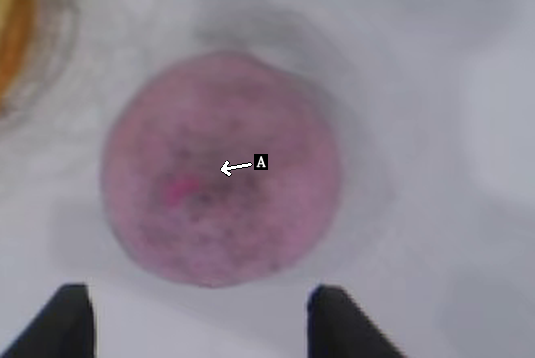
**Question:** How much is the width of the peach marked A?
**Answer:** 61 mm

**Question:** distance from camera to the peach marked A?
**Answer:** 190 mm

